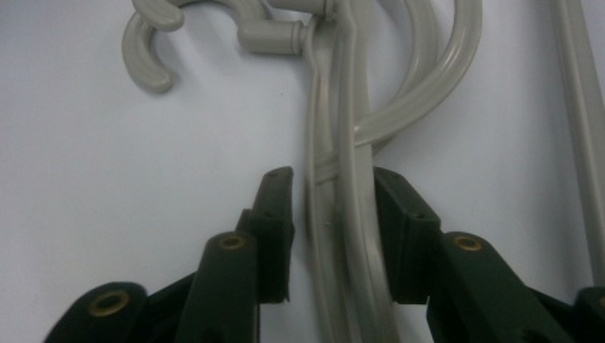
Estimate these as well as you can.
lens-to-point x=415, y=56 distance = 4.8 inches
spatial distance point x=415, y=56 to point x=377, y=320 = 3.9 inches
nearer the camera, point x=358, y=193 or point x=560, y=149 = point x=358, y=193
